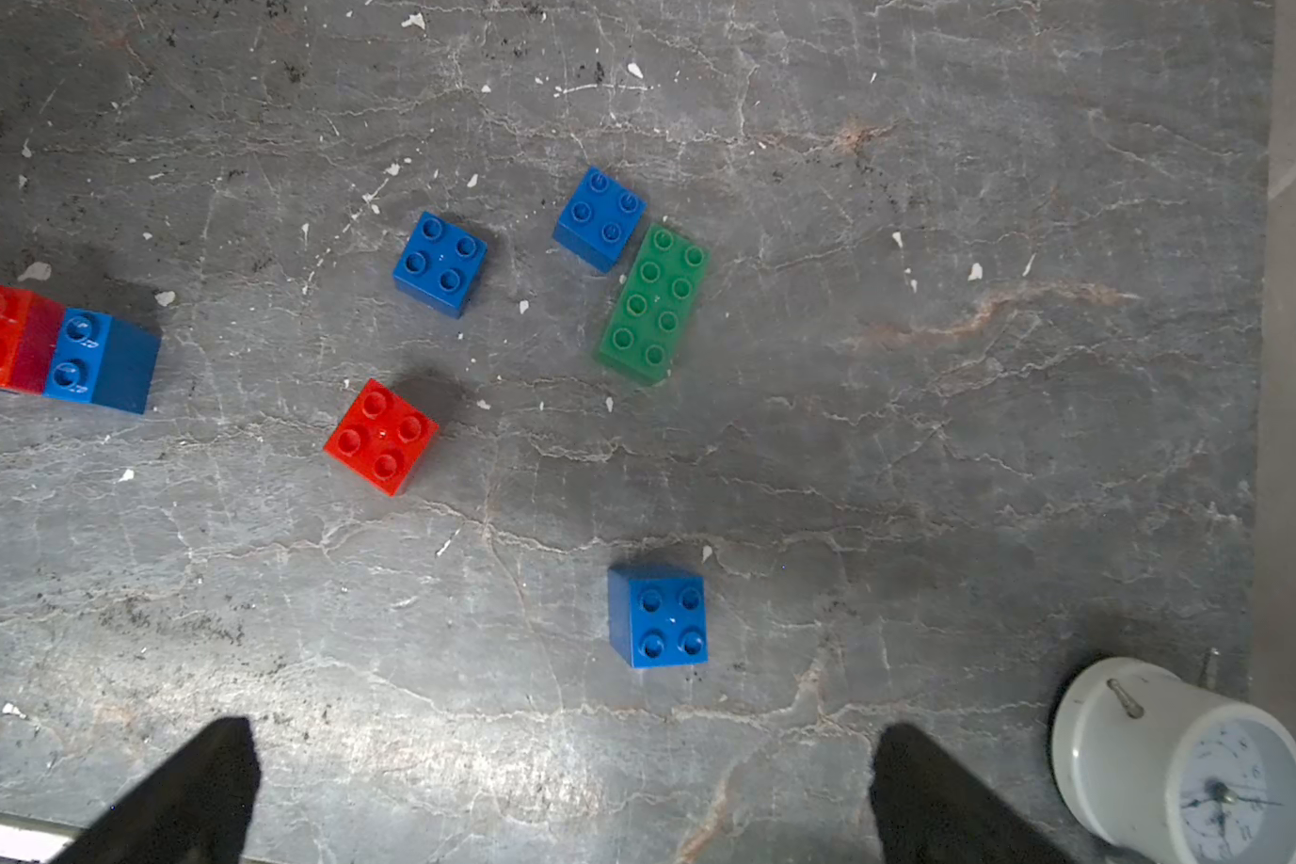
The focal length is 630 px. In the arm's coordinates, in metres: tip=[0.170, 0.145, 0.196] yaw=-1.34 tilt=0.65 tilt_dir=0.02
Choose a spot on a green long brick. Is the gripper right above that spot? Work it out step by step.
Green long brick: pixel (652, 303)
Going straight down, the gripper lands at: (510, 588)
Offset right in the image ≈ 0.061 m
Offset up in the image ≈ 0.118 m
Image right, in the arm's axes = (cos(yaw), sin(yaw)) = (cos(-1.34), sin(-1.34)) = (0.229, -0.973)
Image up, in the arm's axes = (-sin(yaw), cos(yaw)) = (0.973, 0.229)
Move = offset right · image right + offset up · image up = 0.061 · (0.229, -0.973) + 0.118 · (0.973, 0.229) = (0.129, -0.032) m
Goal = tip + move = (0.170, 0.145) + (0.129, -0.032) = (0.299, 0.113) m
Length of the move = √(0.129² + (-0.032)²) = 0.133 m
Lined up (within 0.02 m)? 0.133 ≥ 0.02, so no
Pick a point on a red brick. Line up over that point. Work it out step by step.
Red brick: pixel (383, 437)
Going straight down, the gripper lands at: (510, 588)
Offset right in the image ≈ -0.052 m
Offset up in the image ≈ 0.057 m
Image right, in the arm's axes = (cos(yaw), sin(yaw)) = (cos(-1.34), sin(-1.34)) = (0.229, -0.973)
Image up, in the arm's axes = (-sin(yaw), cos(yaw)) = (0.973, 0.229)
Move = offset right · image right + offset up · image up = -0.052 · (0.229, -0.973) + 0.057 · (0.973, 0.229) = (0.044, 0.064) m
Goal = tip + move = (0.170, 0.145) + (0.044, 0.064) = (0.214, 0.209) m
Length of the move = √(0.044² + 0.064²) = 0.078 m
Lined up before the move (within 0.02 m)? 0.078 ≥ 0.02, so no
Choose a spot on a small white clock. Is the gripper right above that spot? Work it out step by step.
Small white clock: pixel (1188, 788)
Going straight down, the gripper lands at: (510, 588)
Offset right in the image ≈ 0.285 m
Offset up in the image ≈ -0.075 m
Image right, in the arm's axes = (cos(yaw), sin(yaw)) = (cos(-1.34), sin(-1.34)) = (0.229, -0.973)
Image up, in the arm's axes = (-sin(yaw), cos(yaw)) = (0.973, 0.229)
Move = offset right · image right + offset up · image up = 0.285 · (0.229, -0.973) + (-0.075) · (0.973, 0.229) = (-0.008, -0.294) m
Goal = tip + move = (0.170, 0.145) + (-0.008, -0.294) = (0.162, -0.149) m
Length of the move = √((-0.008)² + (-0.294)²) = 0.294 m
Lined up (within 0.02 m)? 0.294 ≥ 0.02, so no
